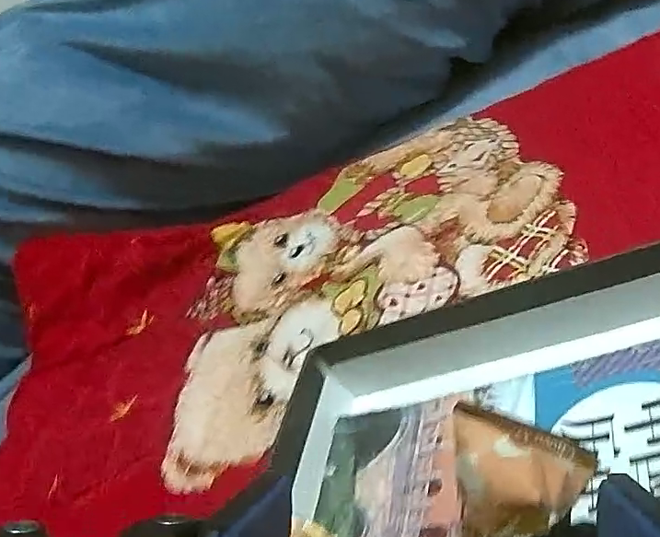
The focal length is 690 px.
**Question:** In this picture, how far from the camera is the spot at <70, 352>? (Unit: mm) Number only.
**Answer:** 586

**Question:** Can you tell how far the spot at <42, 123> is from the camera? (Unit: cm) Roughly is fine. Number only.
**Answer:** 61

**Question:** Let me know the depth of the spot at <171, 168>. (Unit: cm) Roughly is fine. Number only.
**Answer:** 64

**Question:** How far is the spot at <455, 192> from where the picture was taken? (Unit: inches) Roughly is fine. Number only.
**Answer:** 19

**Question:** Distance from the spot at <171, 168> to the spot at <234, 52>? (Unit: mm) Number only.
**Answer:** 123

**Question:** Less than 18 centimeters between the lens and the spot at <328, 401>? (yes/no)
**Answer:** No.

